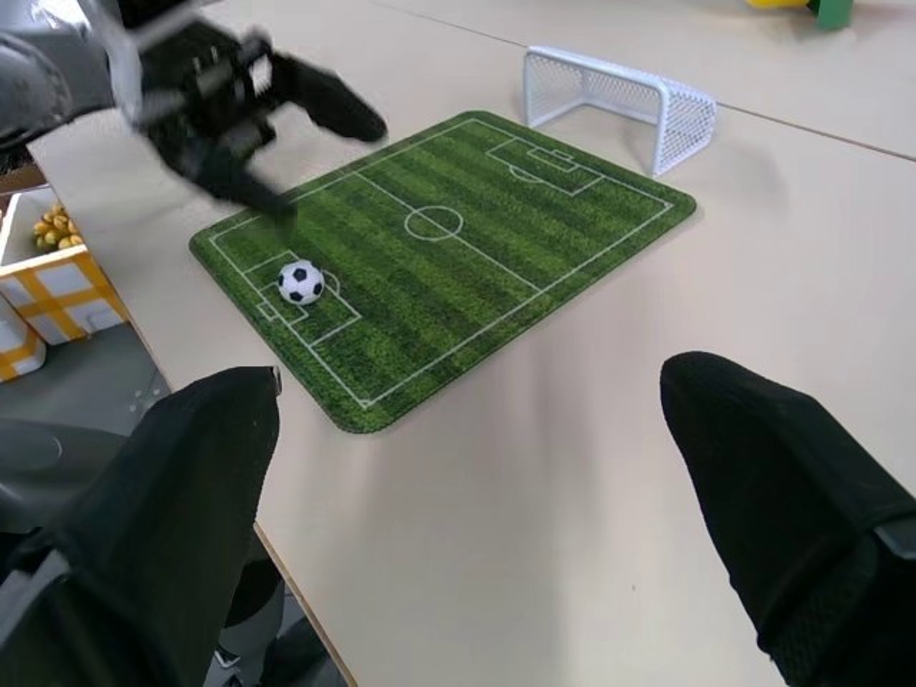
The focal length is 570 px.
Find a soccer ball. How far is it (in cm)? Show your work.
Position in the image: (301, 282)
Opposite edges: (278, 282), (324, 282)
Apparent size = 324 - 278 = 46 px
Real size ≈ 2.3 cm
Depth = focal length * real size / apparent size = 570 * 2.3 / 46 = 28.5 cm
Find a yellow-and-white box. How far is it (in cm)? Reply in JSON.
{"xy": [59, 292], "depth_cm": 137.6}
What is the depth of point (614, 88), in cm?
41.6
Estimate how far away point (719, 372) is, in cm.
8.5
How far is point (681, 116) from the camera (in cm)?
33.7
